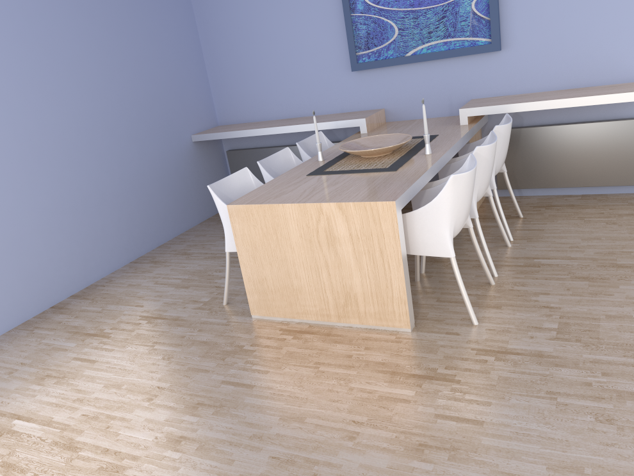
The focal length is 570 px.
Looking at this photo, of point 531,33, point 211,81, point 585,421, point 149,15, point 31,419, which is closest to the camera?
point 585,421

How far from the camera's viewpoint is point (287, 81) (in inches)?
211

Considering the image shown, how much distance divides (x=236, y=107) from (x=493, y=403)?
421 cm

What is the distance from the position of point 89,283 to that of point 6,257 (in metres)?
0.73

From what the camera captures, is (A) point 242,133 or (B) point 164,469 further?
(A) point 242,133

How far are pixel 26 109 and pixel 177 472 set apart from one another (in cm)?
292

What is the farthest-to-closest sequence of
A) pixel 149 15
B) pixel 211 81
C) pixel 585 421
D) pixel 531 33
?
1. pixel 211 81
2. pixel 149 15
3. pixel 531 33
4. pixel 585 421

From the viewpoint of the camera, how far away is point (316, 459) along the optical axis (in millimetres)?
2179

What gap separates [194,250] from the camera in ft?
15.9

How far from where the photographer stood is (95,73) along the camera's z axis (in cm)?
448

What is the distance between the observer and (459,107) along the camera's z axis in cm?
475

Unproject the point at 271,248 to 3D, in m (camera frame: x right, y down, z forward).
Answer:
(-0.25, 0.06, 3.17)

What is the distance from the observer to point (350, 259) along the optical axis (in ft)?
9.74

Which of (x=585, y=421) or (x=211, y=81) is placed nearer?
(x=585, y=421)

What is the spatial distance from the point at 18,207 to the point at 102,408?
6.09 ft

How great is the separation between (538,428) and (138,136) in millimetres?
3968

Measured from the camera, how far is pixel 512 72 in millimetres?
4469

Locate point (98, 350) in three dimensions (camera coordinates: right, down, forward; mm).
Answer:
(-1292, 668, 3354)

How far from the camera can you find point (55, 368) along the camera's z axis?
10.6 feet

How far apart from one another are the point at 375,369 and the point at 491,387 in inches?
21.2

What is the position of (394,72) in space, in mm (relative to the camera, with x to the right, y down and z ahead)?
(661, -1421, 4875)

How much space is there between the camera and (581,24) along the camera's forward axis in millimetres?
4147

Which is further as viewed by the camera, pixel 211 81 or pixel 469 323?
pixel 211 81
